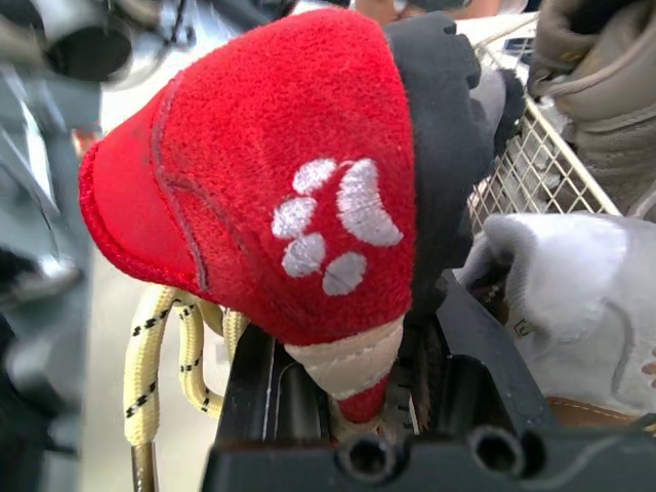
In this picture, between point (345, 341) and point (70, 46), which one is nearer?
point (345, 341)

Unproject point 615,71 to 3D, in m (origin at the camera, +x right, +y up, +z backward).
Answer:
(0.111, 0.065, -0.149)

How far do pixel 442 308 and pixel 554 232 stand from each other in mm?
43

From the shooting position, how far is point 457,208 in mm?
57

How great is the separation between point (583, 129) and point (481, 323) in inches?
5.89

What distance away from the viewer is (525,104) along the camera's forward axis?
207 mm

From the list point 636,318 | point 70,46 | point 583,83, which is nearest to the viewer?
point 636,318

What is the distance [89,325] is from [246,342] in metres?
0.316

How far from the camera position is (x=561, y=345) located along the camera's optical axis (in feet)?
0.295

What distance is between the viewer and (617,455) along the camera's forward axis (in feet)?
0.145

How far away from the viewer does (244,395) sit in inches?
2.38

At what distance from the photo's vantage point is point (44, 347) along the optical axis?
0.371 meters

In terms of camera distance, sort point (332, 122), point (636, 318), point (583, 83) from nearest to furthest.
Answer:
point (332, 122) < point (636, 318) < point (583, 83)

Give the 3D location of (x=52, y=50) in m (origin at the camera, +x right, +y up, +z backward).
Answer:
(-0.189, 0.133, -0.276)

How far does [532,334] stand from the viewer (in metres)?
0.094

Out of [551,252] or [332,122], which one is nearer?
[332,122]

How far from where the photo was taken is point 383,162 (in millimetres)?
52

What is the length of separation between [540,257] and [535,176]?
14.8cm

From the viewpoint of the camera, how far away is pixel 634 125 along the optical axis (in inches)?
6.02

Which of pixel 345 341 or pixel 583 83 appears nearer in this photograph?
pixel 345 341

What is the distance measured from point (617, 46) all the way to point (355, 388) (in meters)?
0.183

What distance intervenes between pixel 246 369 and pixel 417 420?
32 millimetres

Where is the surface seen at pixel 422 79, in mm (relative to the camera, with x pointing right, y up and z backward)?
(14, 23, -55)
